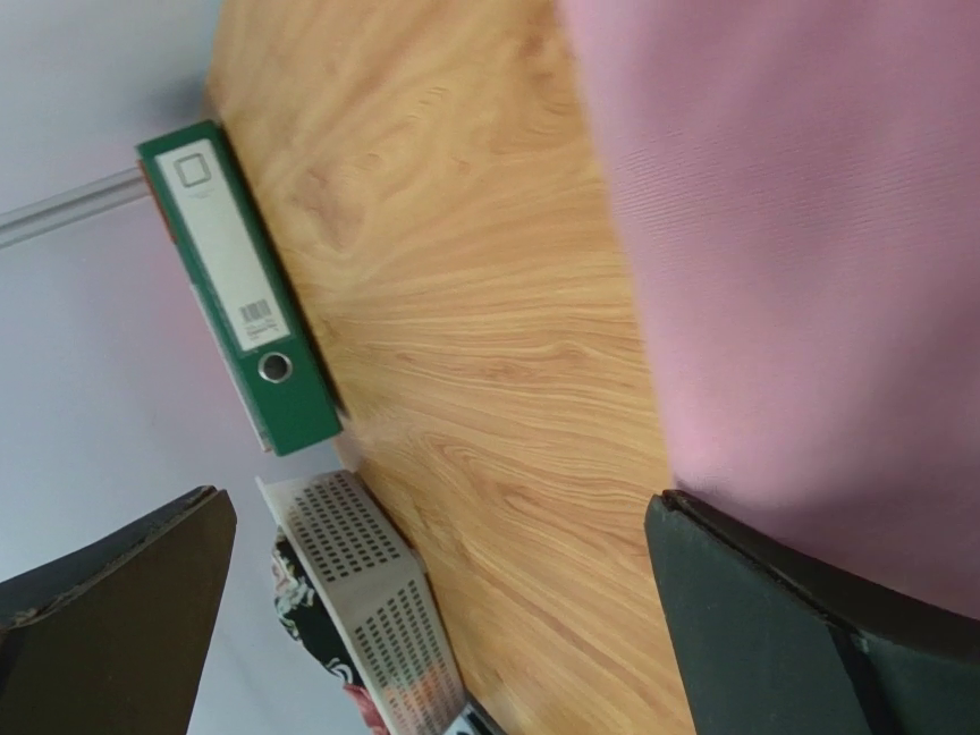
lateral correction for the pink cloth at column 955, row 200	right
